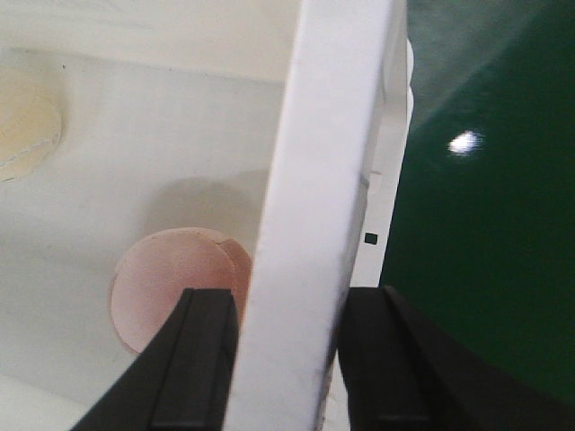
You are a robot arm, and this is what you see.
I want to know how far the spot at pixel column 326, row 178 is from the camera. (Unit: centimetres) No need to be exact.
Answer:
around 8 centimetres
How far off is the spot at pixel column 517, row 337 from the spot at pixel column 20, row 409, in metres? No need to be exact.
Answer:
around 0.38 metres
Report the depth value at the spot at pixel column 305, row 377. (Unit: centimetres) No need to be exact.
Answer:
around 8 centimetres
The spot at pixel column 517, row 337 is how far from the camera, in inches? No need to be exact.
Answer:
around 13 inches
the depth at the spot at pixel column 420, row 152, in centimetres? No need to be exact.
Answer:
around 36 centimetres
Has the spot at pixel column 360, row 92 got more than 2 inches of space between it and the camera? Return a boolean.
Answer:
true
